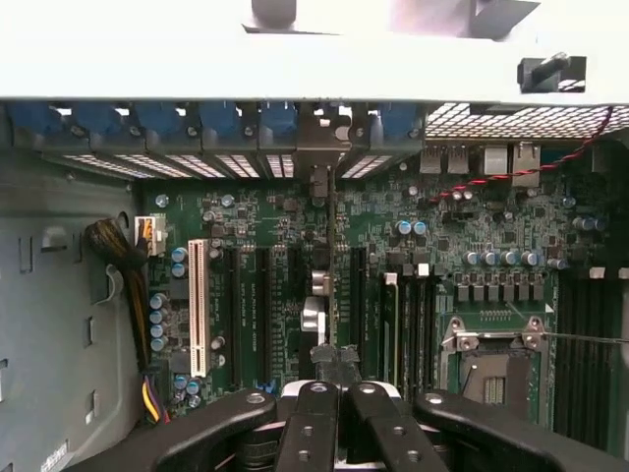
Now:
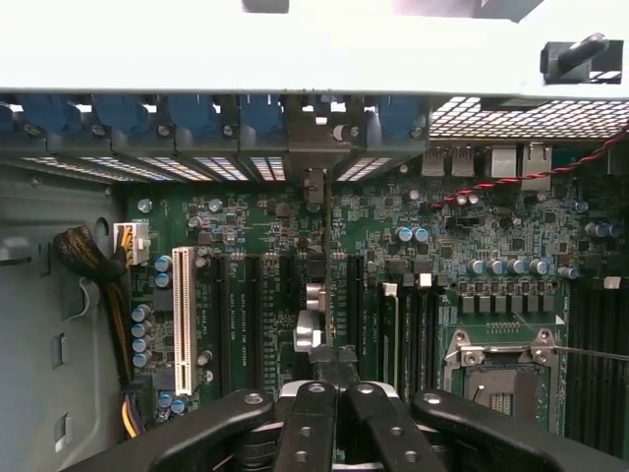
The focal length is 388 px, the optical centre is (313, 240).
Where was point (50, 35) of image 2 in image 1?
[111, 54]
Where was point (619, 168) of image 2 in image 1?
[603, 166]
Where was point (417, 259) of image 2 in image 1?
[415, 251]
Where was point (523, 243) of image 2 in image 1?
[515, 236]
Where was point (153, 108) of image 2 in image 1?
[183, 112]
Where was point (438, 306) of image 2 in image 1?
[435, 295]
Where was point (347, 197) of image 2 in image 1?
[350, 192]
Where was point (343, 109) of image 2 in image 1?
[349, 113]
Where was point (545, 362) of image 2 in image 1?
[536, 347]
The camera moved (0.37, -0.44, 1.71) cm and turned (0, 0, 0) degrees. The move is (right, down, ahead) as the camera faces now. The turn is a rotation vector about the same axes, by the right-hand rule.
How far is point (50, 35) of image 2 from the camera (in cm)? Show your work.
Match in image 1: (111, 54)
Lens distortion: small
Corrected for the turn = (111, 54) rotated by (0, 0, 0) degrees = (111, 54)
Disparity in x = 111 - 50 = 61 px
Pixels from centre = 111 - 313 = -202 px
Depth = (focal length * move right - pixels from centre * move ahead) / disparity = (388 * 0.37 - (-202) * 1.71) / 61 = (143.56 - (-345.42)) / 61 = 488.98 / 61 = 8.0 cm
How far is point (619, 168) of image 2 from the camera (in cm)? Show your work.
Match in image 1: (603, 166)
Lens distortion: small
Corrected for the turn = (603, 166) rotated by (0, 0, 0) degrees = (603, 166)
Disparity in x = 603 - 619 = -16 px
Pixels from centre = 603 - 313 = 290 px
Depth = (focal length * move right - pixels from centre * move ahead) / disparity = (388 * 0.37 - 290 * 1.71) / (-16) = (143.56 - 495.9) / (-16) = -352.34 / (-16) = 22.0 cm
